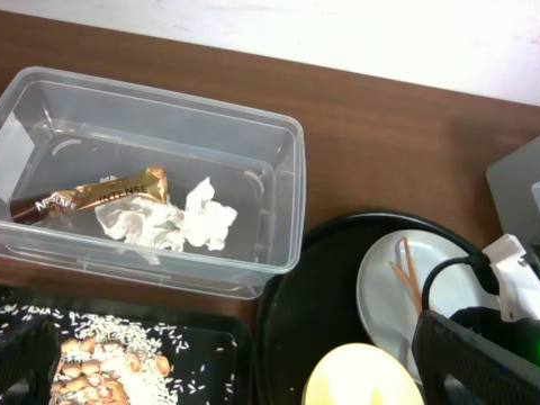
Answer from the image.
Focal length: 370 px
need to line the fingers up with the wrapper at <105, 195>, which way, left or right? Answer: Left
